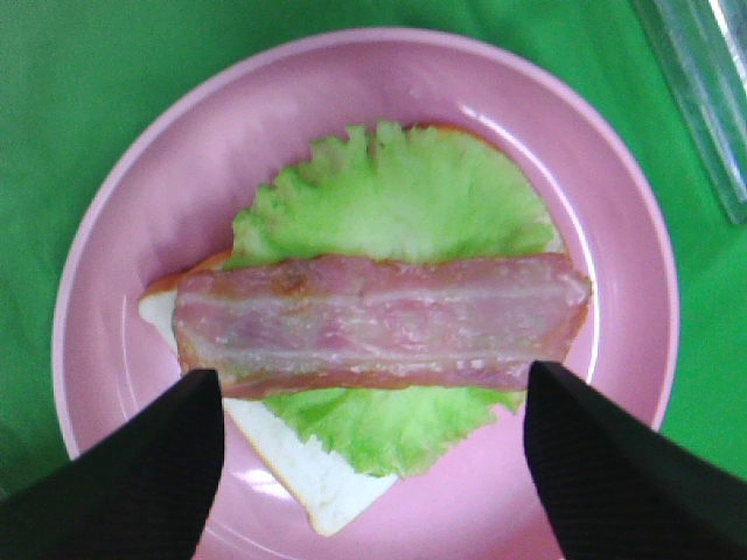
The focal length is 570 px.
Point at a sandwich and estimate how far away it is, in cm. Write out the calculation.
Location: (385, 298)
Endpoints: (234, 420), (529, 183)
Size in pixels = sqrt((529 - 234)**2 + (420 - 183)**2) = 378 px
True size ~ 12.8 cm
Distance from the camera = focal length * true size / size in pixels = 570 * 12.8 / 378 = 19.3 cm
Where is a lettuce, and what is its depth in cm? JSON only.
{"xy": [421, 193], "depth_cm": 18.8}
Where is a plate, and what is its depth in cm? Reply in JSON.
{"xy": [165, 207], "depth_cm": 19.1}
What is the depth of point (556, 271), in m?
0.195
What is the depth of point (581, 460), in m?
0.095
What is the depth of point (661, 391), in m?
0.212
